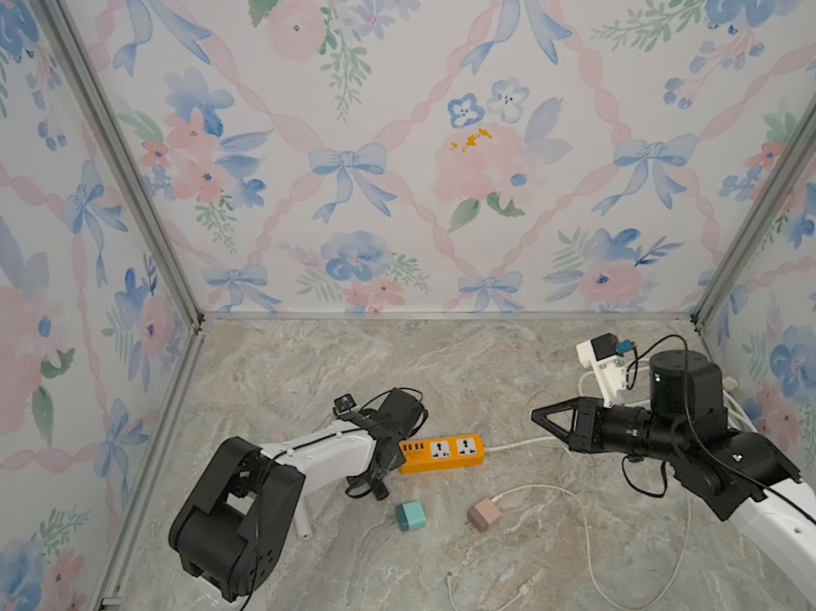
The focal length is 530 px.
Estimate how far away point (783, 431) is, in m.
1.00
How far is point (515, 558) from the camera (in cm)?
88.6
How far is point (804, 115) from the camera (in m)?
0.91
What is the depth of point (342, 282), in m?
1.20
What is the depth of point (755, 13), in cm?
79.5
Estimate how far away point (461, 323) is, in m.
1.22
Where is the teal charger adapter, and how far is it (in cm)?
(411, 515), 90.6 cm
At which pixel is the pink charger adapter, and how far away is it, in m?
(481, 516), 0.903 m
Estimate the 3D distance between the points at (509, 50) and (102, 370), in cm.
85.5
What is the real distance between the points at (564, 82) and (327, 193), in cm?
46.0
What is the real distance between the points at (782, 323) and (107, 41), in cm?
125.8
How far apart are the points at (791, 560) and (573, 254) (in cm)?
78.6
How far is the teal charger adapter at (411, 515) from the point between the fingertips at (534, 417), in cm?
31.2
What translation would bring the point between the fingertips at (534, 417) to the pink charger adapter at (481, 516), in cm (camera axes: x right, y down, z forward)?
-4.9, 18.4, 18.3
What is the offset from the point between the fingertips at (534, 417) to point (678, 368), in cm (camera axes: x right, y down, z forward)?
11.4, -6.5, -16.6
